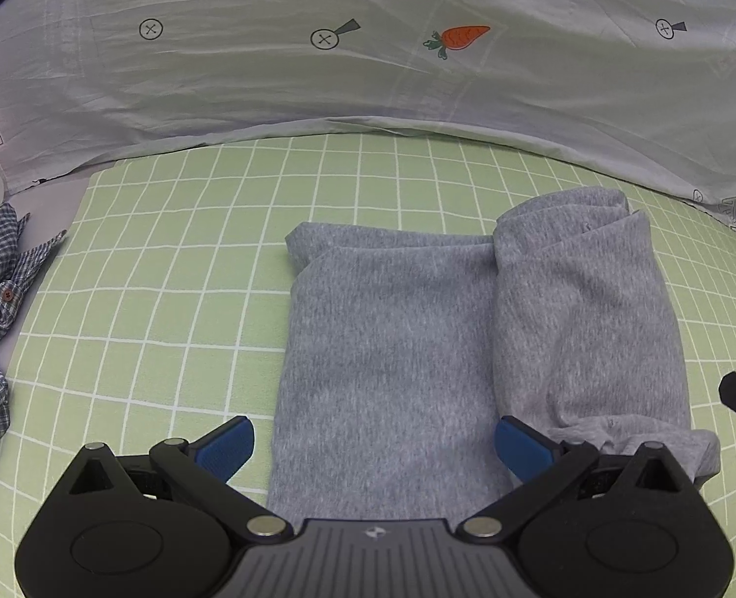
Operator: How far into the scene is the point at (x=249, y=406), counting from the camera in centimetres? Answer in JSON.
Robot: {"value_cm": 21.2}
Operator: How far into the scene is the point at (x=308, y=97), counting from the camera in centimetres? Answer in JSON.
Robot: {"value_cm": 36.5}
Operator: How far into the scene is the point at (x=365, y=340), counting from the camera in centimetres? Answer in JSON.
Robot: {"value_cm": 21.6}
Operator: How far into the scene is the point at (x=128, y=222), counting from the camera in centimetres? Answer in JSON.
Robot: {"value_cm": 30.1}
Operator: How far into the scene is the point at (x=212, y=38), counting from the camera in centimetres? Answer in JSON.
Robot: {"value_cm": 28.4}
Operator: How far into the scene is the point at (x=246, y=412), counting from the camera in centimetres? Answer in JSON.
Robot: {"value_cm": 20.9}
